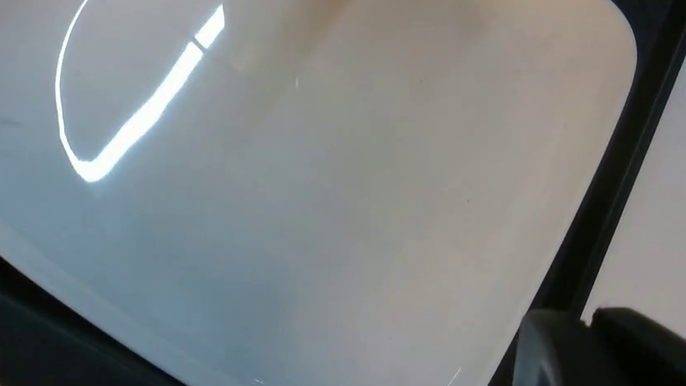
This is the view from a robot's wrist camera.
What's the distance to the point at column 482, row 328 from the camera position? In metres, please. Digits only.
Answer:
0.295
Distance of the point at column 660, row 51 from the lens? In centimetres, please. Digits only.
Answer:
35.0
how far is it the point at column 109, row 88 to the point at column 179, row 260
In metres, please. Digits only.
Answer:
0.074
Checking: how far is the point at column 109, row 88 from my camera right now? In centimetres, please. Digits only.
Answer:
28.5
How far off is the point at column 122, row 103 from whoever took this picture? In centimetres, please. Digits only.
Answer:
28.5
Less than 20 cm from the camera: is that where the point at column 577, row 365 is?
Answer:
Yes
